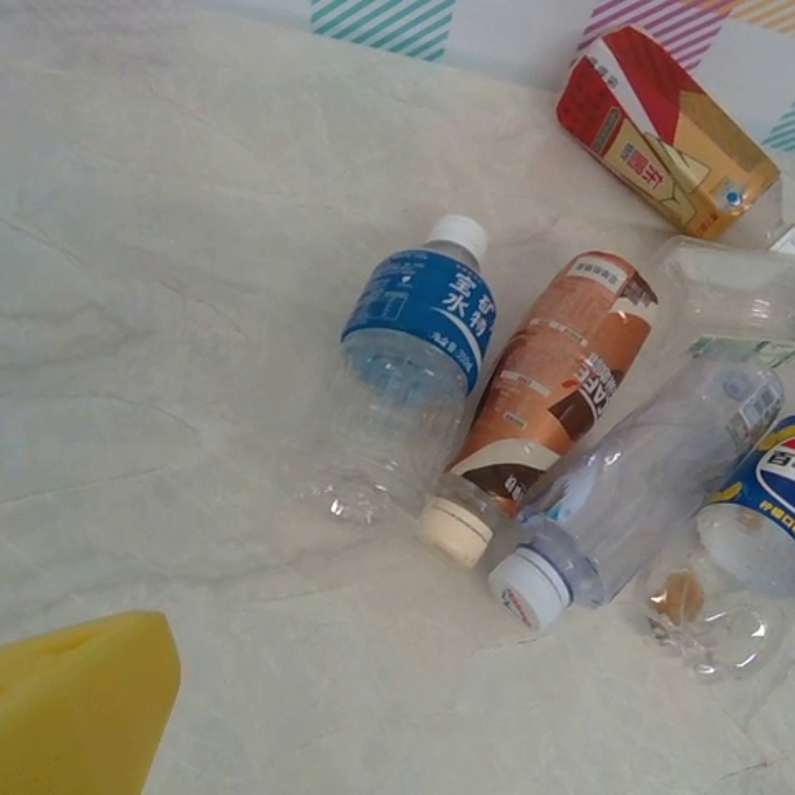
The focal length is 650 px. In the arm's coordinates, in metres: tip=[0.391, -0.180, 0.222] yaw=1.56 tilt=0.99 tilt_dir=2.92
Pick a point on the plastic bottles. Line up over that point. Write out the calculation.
Plastic bottles: pixel (613, 439)
Spot straight below the gripper: (346, 715)
Gap right in the image ~ 0.106 m
Gap up in the image ~ 0.114 m
Image right, in the arm's axes = (cos(yaw), sin(yaw)) = (cos(1.56), sin(1.56)) = (0.011, 1.000)
Image up, in the arm's axes = (-sin(yaw), cos(yaw)) = (-1.000, 0.011)
Move = gap right * image right + gap up * image up = 0.106 * (0.011, 1.000) + 0.114 * (-1.000, 0.011) = (-0.113, 0.107) m
Goal = tip + move = (0.391, -0.180) + (-0.113, 0.107) = (0.278, -0.073) m
Length of the move = sqrt((-0.113)**2 + 0.107**2) = 0.156 m
Lined up to begin with (within 0.02 m)? 0.156 >= 0.02, so no
